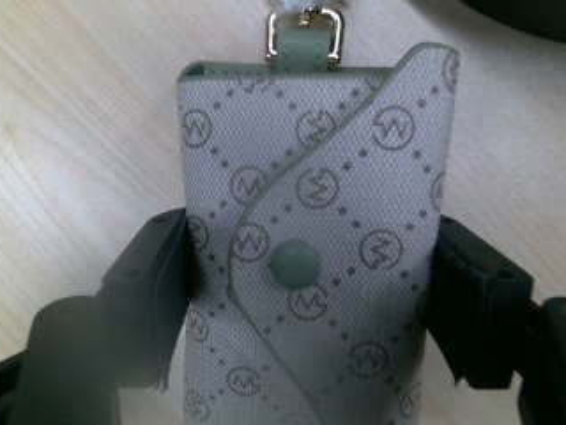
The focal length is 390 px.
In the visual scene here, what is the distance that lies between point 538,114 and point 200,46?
0.293 feet

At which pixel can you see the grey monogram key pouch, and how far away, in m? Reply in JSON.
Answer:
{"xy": [313, 232], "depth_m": 0.074}

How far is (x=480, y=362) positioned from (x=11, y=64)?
139mm

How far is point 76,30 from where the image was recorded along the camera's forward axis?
104 mm

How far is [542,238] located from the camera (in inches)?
4.24

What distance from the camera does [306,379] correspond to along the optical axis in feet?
0.25

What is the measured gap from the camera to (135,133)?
109 millimetres

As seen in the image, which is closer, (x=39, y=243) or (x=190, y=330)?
(x=190, y=330)

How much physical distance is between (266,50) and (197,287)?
6.0 cm

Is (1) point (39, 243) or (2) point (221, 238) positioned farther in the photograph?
(1) point (39, 243)

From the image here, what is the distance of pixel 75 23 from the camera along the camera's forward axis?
10.3cm

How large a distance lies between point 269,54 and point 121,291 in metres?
0.06

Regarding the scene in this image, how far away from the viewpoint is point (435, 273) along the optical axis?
8.1 cm

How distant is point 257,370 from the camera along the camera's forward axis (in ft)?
0.26

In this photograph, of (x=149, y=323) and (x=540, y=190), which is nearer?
(x=149, y=323)

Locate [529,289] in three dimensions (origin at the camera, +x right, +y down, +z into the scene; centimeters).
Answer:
(4.2, 1.3, 6.7)

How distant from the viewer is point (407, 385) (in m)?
0.08

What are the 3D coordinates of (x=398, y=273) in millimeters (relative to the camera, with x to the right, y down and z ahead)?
(22, 11, 73)
